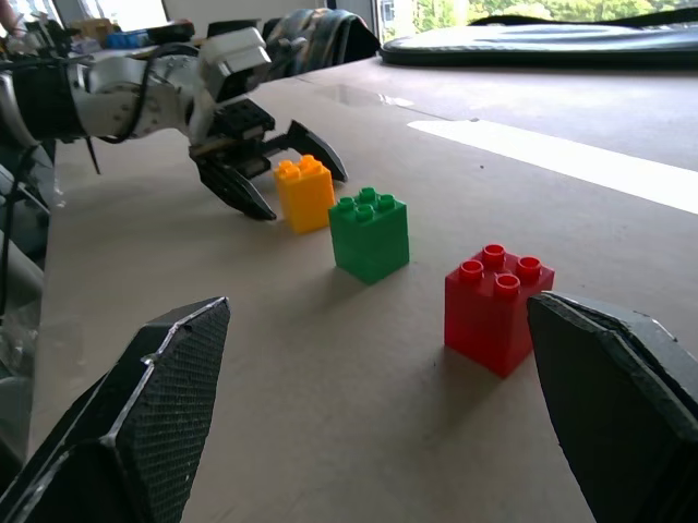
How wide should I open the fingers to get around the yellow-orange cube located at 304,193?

~3.5 cm

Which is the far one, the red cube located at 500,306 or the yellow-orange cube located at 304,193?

the yellow-orange cube

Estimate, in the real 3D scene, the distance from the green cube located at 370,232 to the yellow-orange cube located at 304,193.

~7.5 cm

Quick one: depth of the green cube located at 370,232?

~21.6 cm

